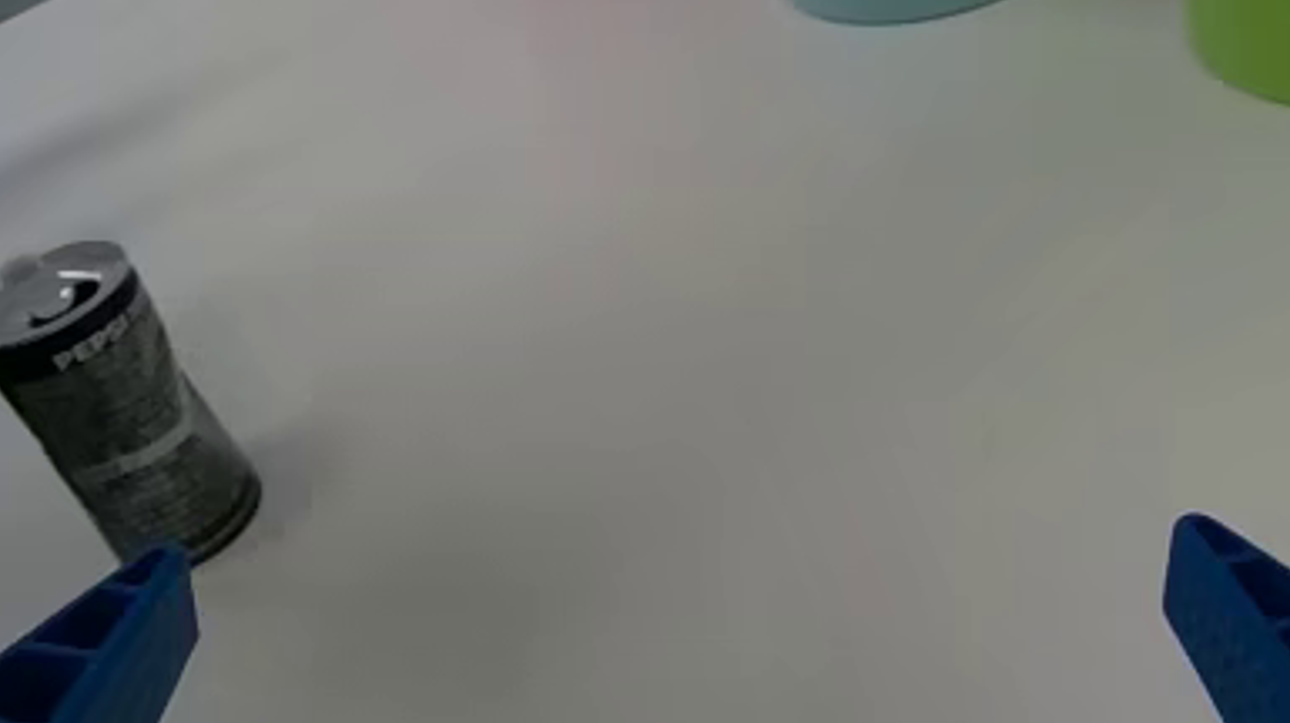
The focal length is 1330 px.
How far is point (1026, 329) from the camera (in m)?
0.419
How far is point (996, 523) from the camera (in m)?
0.357
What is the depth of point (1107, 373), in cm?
39.4
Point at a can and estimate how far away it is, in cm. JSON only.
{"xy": [85, 356], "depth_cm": 38.4}
